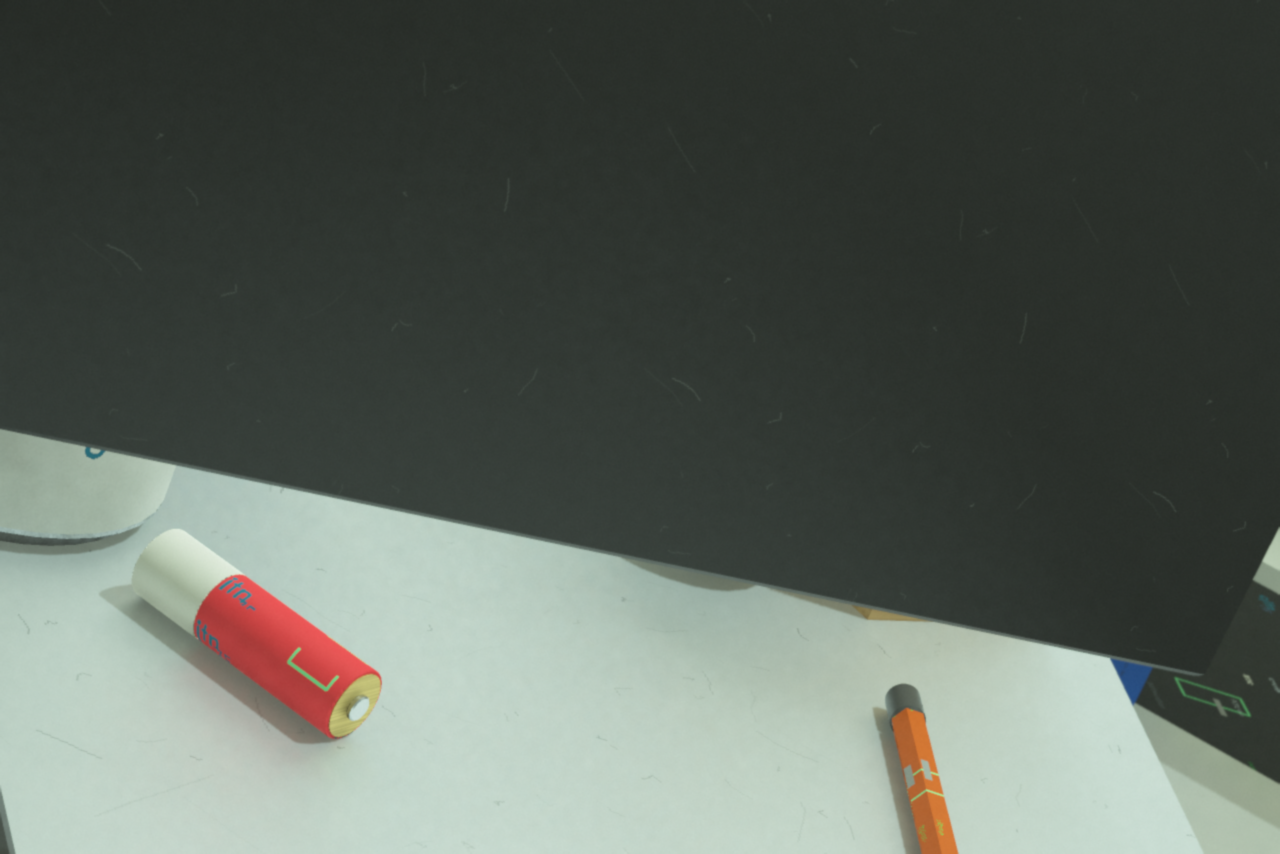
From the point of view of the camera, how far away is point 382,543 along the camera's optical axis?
62.8 centimetres

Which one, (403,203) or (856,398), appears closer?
(403,203)

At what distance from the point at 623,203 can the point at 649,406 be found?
1.30 inches

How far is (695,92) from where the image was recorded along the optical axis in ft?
1.40

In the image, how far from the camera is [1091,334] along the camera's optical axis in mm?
465

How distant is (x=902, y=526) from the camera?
47.1 centimetres

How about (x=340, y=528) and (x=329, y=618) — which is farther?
(x=340, y=528)

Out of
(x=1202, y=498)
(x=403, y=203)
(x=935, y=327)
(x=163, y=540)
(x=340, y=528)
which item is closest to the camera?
(x=403, y=203)

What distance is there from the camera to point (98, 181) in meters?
0.41

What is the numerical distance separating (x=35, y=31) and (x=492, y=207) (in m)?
0.07

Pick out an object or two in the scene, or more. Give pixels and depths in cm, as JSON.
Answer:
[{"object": "battery", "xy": [257, 633], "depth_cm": 54.8}]

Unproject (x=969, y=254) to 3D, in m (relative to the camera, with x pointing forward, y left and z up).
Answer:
(0.452, -0.048, 0.025)

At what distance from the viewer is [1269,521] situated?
19.39 inches

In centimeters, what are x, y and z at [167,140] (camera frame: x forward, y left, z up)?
(40.6, 6.2, 3.8)

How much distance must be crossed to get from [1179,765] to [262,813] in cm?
198.1

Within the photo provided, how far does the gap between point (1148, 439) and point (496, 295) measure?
0.363ft

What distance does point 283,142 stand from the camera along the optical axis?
411 millimetres

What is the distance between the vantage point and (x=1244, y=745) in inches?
100.64
